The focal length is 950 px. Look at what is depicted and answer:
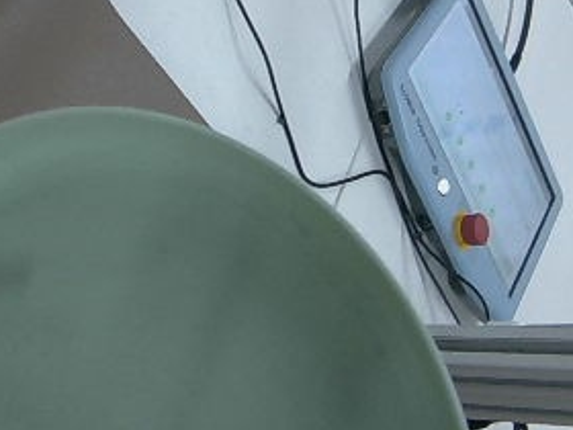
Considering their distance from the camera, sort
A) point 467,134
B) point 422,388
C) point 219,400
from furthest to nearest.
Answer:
point 467,134 → point 219,400 → point 422,388

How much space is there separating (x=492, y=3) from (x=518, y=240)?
0.878 feet

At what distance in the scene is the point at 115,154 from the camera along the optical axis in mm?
235

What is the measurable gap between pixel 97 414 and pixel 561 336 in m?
0.360

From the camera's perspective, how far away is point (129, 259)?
24.1 centimetres

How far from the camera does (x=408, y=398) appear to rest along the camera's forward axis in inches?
8.40

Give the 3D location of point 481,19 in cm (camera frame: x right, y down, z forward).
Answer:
(19.6, -19.6, 95.8)

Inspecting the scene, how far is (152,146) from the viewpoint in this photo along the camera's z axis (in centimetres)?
22.8

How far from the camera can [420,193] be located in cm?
84.9

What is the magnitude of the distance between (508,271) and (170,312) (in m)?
0.752

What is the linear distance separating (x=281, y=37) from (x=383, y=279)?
22.32 inches

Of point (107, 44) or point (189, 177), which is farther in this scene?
point (107, 44)

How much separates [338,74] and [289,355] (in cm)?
60.2

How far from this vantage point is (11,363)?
0.252 meters

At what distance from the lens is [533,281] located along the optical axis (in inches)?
41.70

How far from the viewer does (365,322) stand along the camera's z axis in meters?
0.216

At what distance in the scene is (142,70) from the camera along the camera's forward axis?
1.570ft

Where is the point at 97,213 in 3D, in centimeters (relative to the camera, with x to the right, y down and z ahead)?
(-4.9, 0.0, 24.2)

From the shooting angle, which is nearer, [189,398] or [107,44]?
[189,398]

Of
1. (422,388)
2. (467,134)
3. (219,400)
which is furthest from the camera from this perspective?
(467,134)

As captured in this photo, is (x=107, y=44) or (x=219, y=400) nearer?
(x=219, y=400)

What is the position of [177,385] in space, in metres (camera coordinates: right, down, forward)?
(-0.027, 0.042, 0.240)
